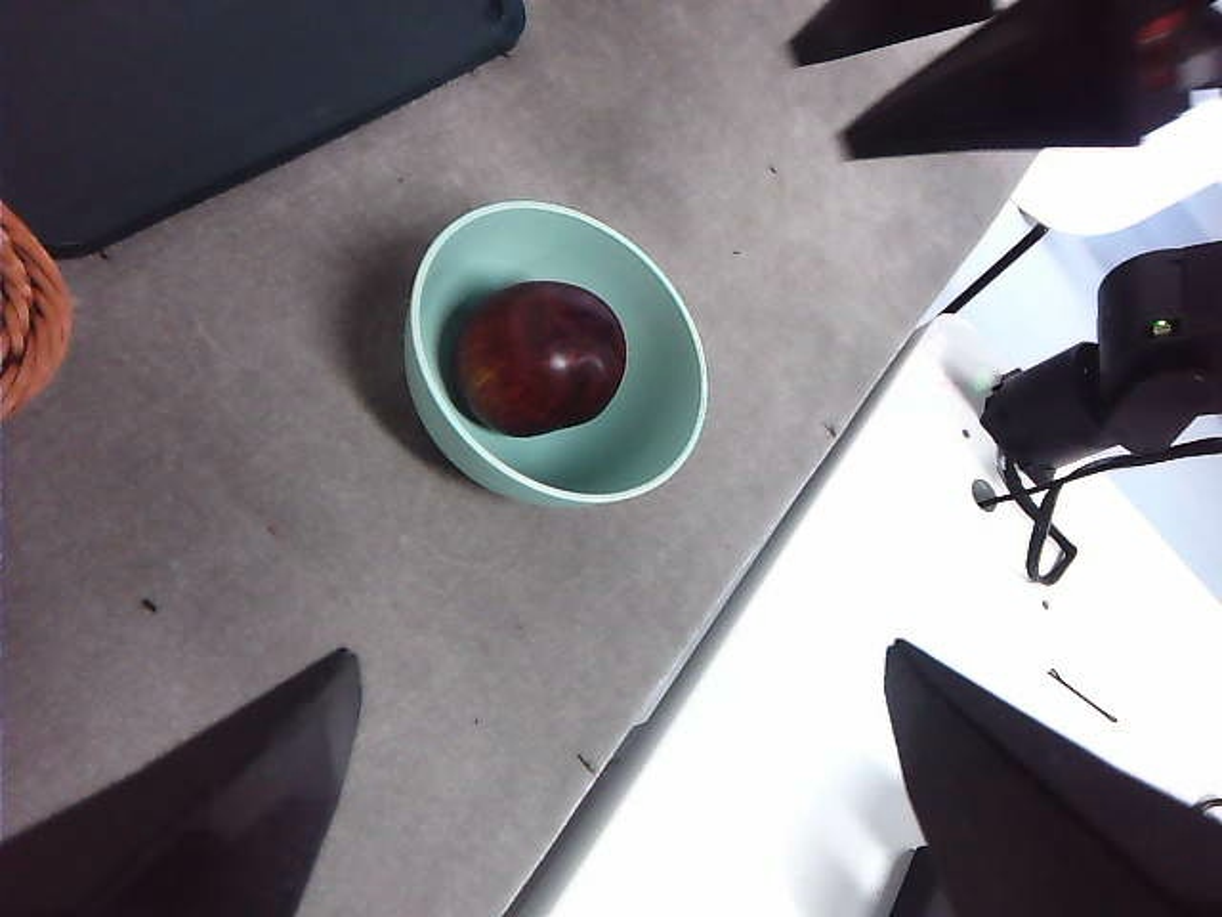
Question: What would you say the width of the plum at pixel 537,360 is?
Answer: About 2.5 inches.

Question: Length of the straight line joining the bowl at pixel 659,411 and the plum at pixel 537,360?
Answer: It comes to 2.7 inches.

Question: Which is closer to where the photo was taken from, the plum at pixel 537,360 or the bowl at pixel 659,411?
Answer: The plum is in front.

